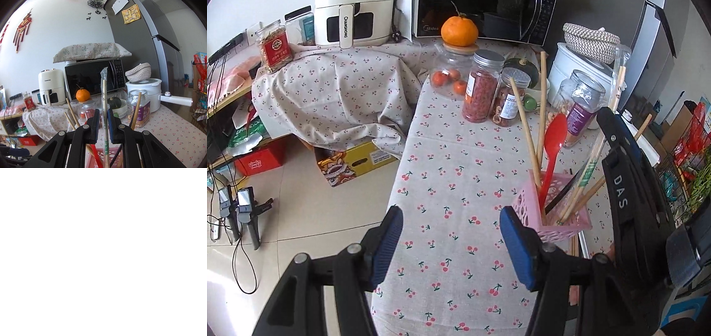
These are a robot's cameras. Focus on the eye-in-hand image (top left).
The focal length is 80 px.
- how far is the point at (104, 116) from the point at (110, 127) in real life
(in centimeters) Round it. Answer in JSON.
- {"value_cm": 3}
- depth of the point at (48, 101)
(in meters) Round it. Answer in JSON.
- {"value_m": 0.45}
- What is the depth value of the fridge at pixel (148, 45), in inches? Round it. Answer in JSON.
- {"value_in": 19}
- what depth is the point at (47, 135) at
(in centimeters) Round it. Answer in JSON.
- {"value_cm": 44}
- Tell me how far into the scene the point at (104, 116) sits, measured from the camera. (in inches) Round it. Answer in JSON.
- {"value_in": 4}
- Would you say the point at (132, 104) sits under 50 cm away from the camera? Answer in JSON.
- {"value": true}
